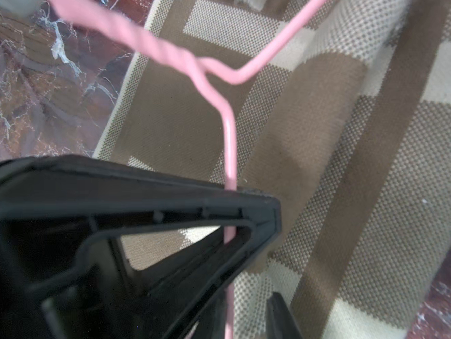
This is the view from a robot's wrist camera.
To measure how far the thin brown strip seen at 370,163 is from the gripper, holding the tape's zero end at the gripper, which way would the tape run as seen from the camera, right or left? right
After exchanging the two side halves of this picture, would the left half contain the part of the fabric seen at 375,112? yes
